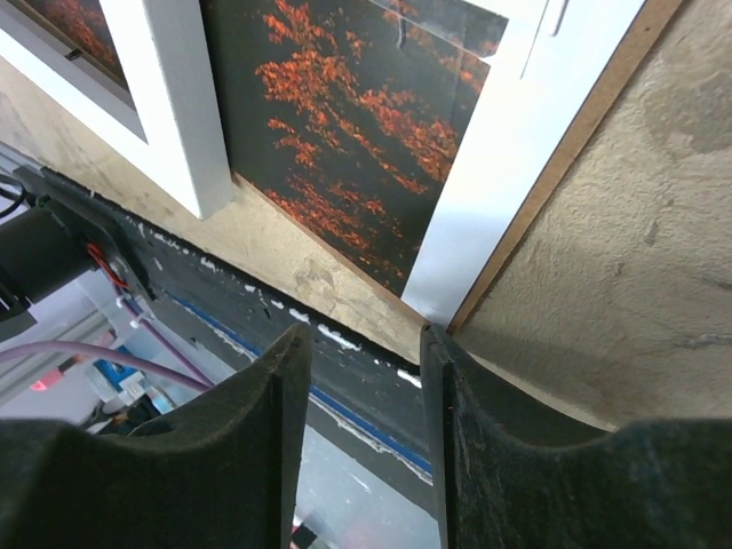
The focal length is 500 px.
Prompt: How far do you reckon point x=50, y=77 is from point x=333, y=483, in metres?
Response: Close to 0.302 metres.

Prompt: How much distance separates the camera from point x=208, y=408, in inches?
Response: Point x=208, y=408 sits about 3.3 inches away.

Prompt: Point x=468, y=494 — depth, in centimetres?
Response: Looks like 7.7 centimetres.

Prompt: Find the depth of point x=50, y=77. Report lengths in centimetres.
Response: 19.0 centimetres from the camera.

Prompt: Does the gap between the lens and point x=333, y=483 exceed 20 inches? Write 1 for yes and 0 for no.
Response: 0

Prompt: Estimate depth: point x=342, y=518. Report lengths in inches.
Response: It's roughly 17.0 inches from the lens.

